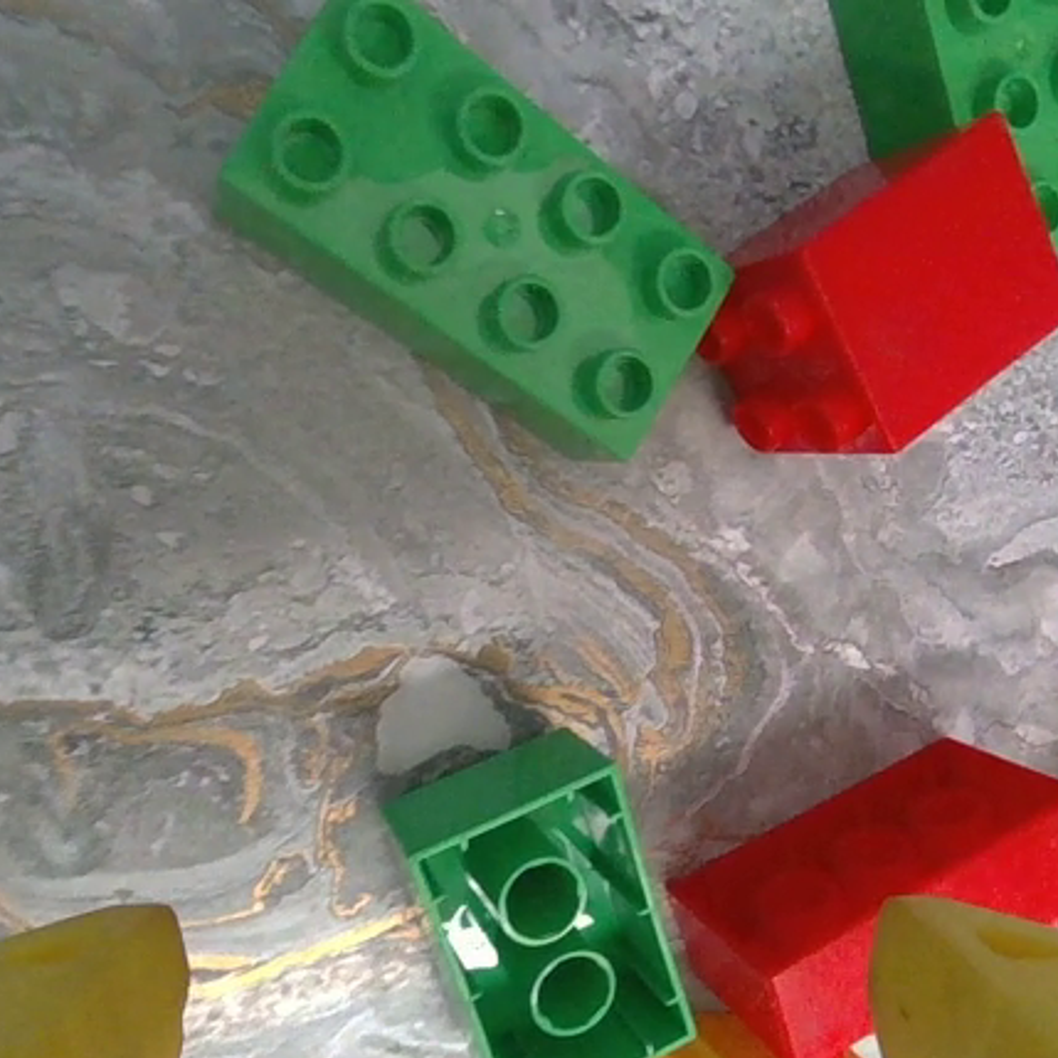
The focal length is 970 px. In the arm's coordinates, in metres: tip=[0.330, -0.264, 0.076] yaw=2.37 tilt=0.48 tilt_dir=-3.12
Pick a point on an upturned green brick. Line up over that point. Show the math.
Upturned green brick: at (548, 950)
Where the gripper would land: (415, 817)
Gap right in the image ≈ 0.020 m
Gap up in the image ≈ -0.021 m
Image right, in the arm's axes = (cos(yaw), sin(yaw)) = (cos(2.37), sin(2.37)) = (-0.717, 0.697)
Image up, in the arm's axes = (-sin(yaw), cos(yaw)) = (-0.697, -0.717)
Move = gap right * image right + gap up * image up = 0.020 * (-0.717, 0.697) + (-0.021) * (-0.697, -0.717) = (0.000, 0.029) m
New position = tip + move = (0.330, -0.264) + (0.000, 0.029) = (0.330, -0.235) m
Distance to move = sqrt(0.000^2 + 0.029^2) = 0.029 m
Lined up before the move (within 0.02 m)? 0.029 >= 0.02, so no
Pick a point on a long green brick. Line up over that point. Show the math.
Long green brick: at (474, 223)
Where the gripper would land: (415, 817)
Gap right in the image ≈ 0.007 m
Gap up in the image ≈ 0.078 m
Image right, in the arm's axes = (cos(yaw), sin(yaw)) = (cos(2.37), sin(2.37)) = (-0.717, 0.697)
Image up, in the arm's axes = (-sin(yaw), cos(yaw)) = (-0.697, -0.717)
Move = gap right * image right + gap up * image up = 0.007 * (-0.717, 0.697) + 0.078 * (-0.697, -0.717) = (-0.059, -0.051) m
New position = tip + move = (0.330, -0.264) + (-0.059, -0.051) = (0.271, -0.315) m
Distance to move = sqrt((-0.059)^2 + (-0.051)^2) = 0.078 m
Lined up before the move (within 0.02 m)? 0.078 >= 0.02, so no
